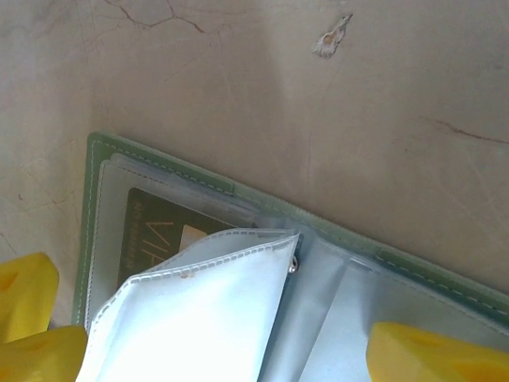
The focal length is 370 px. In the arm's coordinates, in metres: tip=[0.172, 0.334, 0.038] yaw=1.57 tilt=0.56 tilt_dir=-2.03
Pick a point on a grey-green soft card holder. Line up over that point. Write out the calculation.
Grey-green soft card holder: at (351, 282)
Going straight down, the gripper lands at: (244, 326)
Error right in the picture ≈ 0.025 m
Error up in the picture ≈ 0.012 m
Picture right, in the arm's axes = (cos(yaw), sin(yaw)) = (cos(1.57), sin(1.57)) = (0.001, 1.000)
Picture up, in the arm's axes = (-sin(yaw), cos(yaw)) = (-1.000, 0.001)
Move = error right * picture right + error up * picture up = 0.025 * (0.001, 1.000) + 0.012 * (-1.000, 0.001) = (-0.012, 0.025) m
New position = tip + move = (0.172, 0.334) + (-0.012, 0.025) = (0.160, 0.359) m
Length of the move = sqrt((-0.012)^2 + 0.025^2) = 0.028 m
Lined up to begin with (within 0.02 m)? 0.028 >= 0.02, so no
